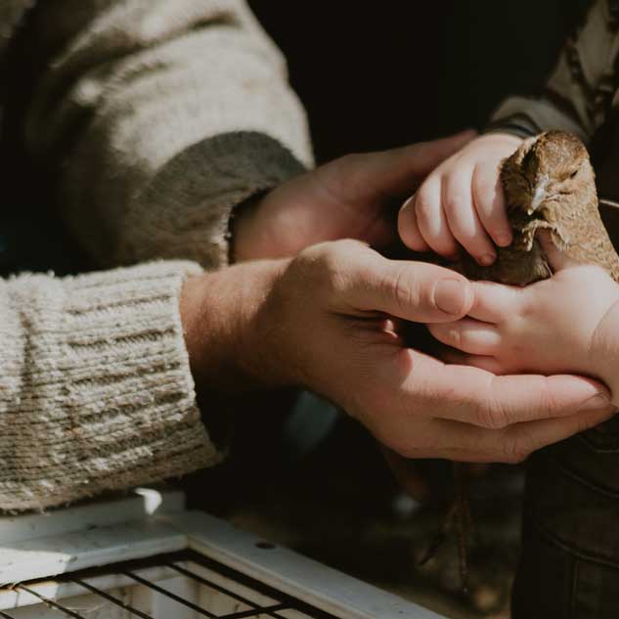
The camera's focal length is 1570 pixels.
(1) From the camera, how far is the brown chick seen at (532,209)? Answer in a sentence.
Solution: Its depth is about 26.6 inches.
